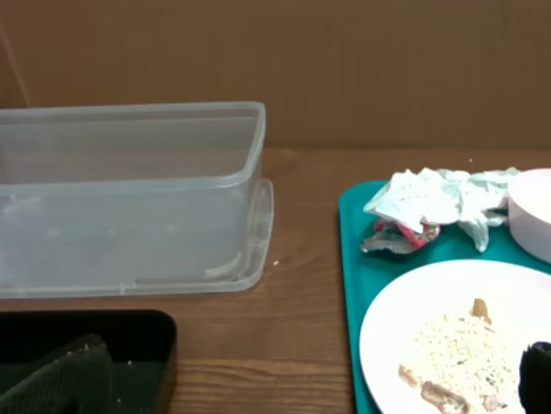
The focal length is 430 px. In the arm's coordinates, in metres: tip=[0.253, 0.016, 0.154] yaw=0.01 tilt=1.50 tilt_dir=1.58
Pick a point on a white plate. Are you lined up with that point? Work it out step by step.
White plate: pixel (538, 305)
Spot straight below the gripper: below the picture
Gap right in the picture ≈ 0.161 m
Gap up in the picture ≈ 0.171 m
Picture right, in the arm's axes = (cos(yaw), sin(yaw)) = (cos(0.01), sin(0.01)) = (1.000, 0.010)
Picture up, in the arm's axes = (-sin(yaw), cos(yaw)) = (-0.010, 1.000)
Move = gap right · picture right + gap up · picture up = 0.161 · (1.000, 0.010) + 0.171 · (-0.010, 1.000) = (0.159, 0.173) m
New position = tip + move = (0.253, 0.016) + (0.159, 0.173) = (0.412, 0.189) m
Distance to move = √(0.159² + 0.173²) = 0.235 m
Lined up (within 0.02 m)? 0.235 ≥ 0.02, so no
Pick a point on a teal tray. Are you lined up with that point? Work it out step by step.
Teal tray: pixel (371, 271)
Spot straight below the gripper: below the picture
Gap right in the picture ≈ 0.044 m
Gap up in the picture ≈ 0.230 m
Picture right, in the arm's axes = (cos(yaw), sin(yaw)) = (cos(0.01), sin(0.01)) = (1.000, 0.010)
Picture up, in the arm's axes = (-sin(yaw), cos(yaw)) = (-0.010, 1.000)
Move = gap right · picture right + gap up · picture up = 0.044 · (1.000, 0.010) + 0.230 · (-0.010, 1.000) = (0.042, 0.230) m
New position = tip + move = (0.253, 0.016) + (0.042, 0.230) = (0.295, 0.246) m
Distance to move = √(0.042² + 0.230²) = 0.234 m
Lined up (within 0.02 m)? 0.234 ≥ 0.02, so no
